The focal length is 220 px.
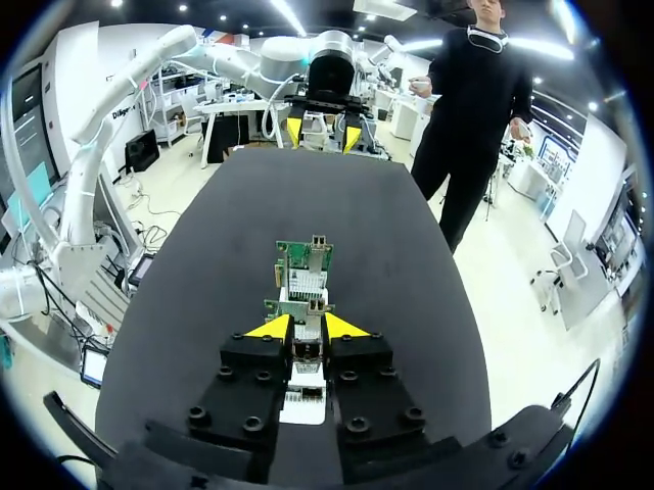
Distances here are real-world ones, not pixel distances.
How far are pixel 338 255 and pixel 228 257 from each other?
21.8cm

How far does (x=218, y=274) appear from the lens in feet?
1.23

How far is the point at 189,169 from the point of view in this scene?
2267 millimetres

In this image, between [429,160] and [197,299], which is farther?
[429,160]

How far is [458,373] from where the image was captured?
246 millimetres

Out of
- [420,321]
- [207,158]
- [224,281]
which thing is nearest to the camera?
[420,321]

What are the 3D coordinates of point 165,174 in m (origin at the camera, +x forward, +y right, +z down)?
(2.216, -1.946, -0.837)

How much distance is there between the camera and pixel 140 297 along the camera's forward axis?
0.31m

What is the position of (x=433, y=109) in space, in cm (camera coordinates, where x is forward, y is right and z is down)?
(80.0, 57.7, -63.0)

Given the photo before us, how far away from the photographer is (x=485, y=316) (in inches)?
43.10

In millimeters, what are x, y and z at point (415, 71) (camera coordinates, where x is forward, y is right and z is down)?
(4147, 2755, -4605)

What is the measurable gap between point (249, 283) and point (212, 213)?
0.775 feet

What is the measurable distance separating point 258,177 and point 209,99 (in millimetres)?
2497

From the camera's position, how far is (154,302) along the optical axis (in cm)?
31.0

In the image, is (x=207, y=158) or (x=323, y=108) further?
(x=207, y=158)

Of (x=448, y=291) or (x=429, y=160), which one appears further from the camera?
(x=429, y=160)

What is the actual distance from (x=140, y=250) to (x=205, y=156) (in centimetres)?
146.0

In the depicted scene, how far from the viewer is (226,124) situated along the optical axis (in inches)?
84.73

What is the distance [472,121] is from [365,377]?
3.370 ft

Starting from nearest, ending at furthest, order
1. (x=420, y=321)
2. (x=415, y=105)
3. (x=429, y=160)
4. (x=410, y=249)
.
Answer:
1. (x=420, y=321)
2. (x=410, y=249)
3. (x=429, y=160)
4. (x=415, y=105)

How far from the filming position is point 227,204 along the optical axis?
0.52m

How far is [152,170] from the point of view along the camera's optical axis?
7.549 ft

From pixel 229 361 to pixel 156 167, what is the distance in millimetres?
3360
